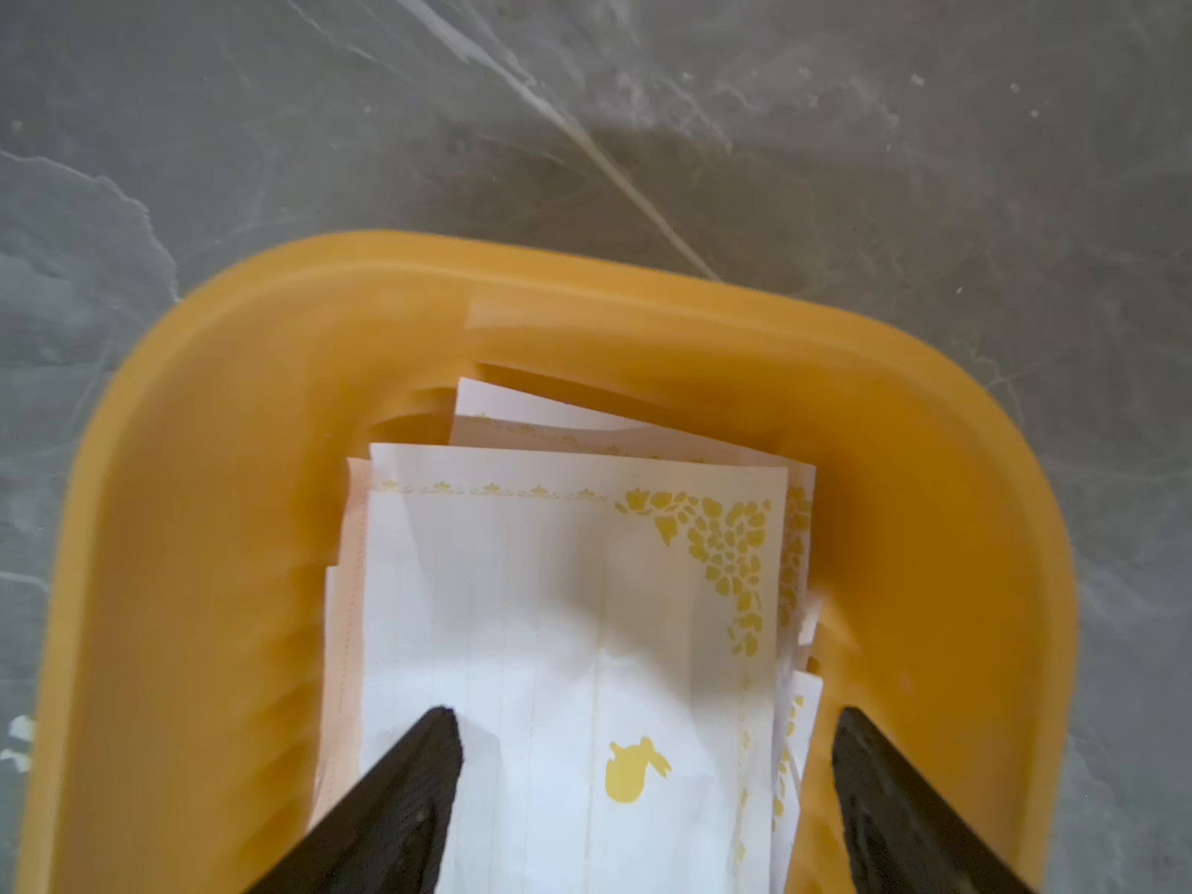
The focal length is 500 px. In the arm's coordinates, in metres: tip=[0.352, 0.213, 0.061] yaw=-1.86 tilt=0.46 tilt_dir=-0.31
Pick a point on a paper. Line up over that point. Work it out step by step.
Paper: pixel (571, 600)
Where the gripper would land: (637, 685)
Offset right in the picture ≈ -0.015 m
Offset up in the picture ≈ 0.019 m
Picture right, in the arm's axes = (cos(yaw), sin(yaw)) = (cos(-1.86), sin(-1.86)) = (-0.285, -0.958)
Picture up, in the arm's axes = (-sin(yaw), cos(yaw)) = (0.958, -0.285)
Move = offset right × picture right + offset up × picture up = -0.015 × (-0.285, -0.958) + 0.019 × (0.958, -0.285) = (0.022, 0.009) m
Target = tip + move = (0.352, 0.213) + (0.022, 0.009) = (0.374, 0.222) m
Length of the move = √(0.022² + 0.009²) = 0.024 m
Lined up to begin with (within 0.02 m)? 0.024 ≥ 0.02, so no
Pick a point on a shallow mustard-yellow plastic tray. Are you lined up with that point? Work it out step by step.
Shallow mustard-yellow plastic tray: pixel (174, 507)
Where the gripper would land: (637, 685)
Offset right in the picture ≈ -0.087 m
Offset up in the picture ≈ 0.041 m
Picture right, in the arm's axes = (cos(yaw), sin(yaw)) = (cos(-1.86), sin(-1.86)) = (-0.285, -0.958)
Picture up, in the arm's axes = (-sin(yaw), cos(yaw)) = (0.958, -0.285)
Move = offset right × picture right + offset up × picture up = -0.087 × (-0.285, -0.958) + 0.041 × (0.958, -0.285) = (0.064, 0.072) m
Target = tip + move = (0.352, 0.213) + (0.064, 0.072) = (0.416, 0.285) m
Length of the move = √(0.064² + 0.072²) = 0.096 m
Lined up (within 0.02 m)? 0.096 ≥ 0.02, so no
